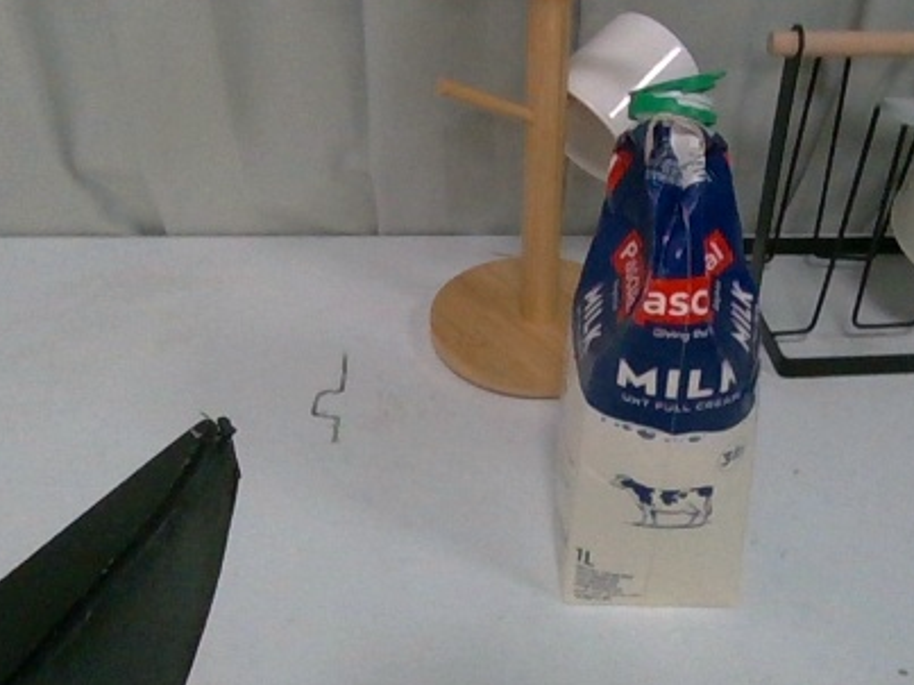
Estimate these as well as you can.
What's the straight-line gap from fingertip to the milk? 205 mm
